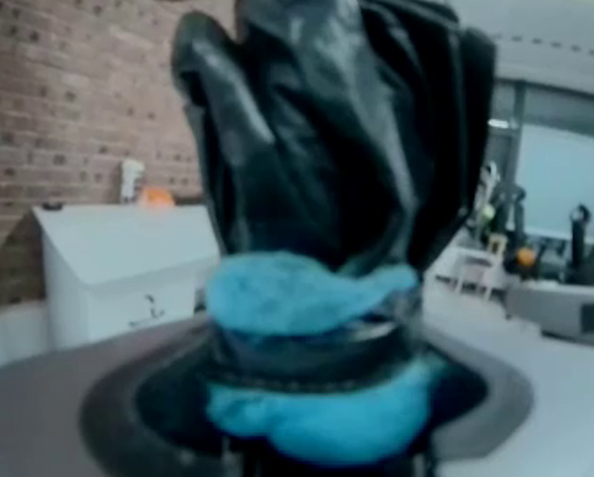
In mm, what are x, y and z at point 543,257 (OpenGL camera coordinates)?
(2203, -277, -1929)

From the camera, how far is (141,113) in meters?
0.980

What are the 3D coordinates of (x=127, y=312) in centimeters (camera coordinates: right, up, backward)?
(-42.9, -20.2, -63.4)

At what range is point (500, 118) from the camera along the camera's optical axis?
2.505m

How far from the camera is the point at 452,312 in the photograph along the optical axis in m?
2.204

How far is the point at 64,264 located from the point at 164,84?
90.2 centimetres

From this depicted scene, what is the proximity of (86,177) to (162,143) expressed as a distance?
380mm

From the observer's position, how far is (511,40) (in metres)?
1.890

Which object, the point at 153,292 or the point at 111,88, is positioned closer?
the point at 153,292

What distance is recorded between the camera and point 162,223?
0.936 meters

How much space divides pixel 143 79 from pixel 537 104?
155.15 inches

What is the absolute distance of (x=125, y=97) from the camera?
35.14 inches

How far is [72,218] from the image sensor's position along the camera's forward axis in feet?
2.453

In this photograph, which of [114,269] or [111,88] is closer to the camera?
[114,269]

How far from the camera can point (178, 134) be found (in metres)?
1.183

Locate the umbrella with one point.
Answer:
[333, 153]

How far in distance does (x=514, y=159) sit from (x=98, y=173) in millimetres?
3775

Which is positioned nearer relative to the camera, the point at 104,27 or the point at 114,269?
the point at 114,269
